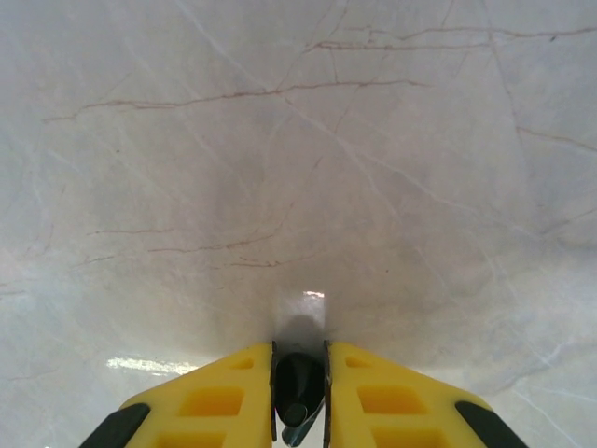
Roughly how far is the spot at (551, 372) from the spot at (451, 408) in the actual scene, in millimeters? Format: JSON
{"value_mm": 50}
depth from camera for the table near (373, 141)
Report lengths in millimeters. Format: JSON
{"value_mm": 70}
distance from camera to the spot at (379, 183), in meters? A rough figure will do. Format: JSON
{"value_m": 0.07}
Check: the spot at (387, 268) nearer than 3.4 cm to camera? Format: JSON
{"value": false}
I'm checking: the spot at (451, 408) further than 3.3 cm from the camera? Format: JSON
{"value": true}
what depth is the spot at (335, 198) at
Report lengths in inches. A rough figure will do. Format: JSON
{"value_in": 3}
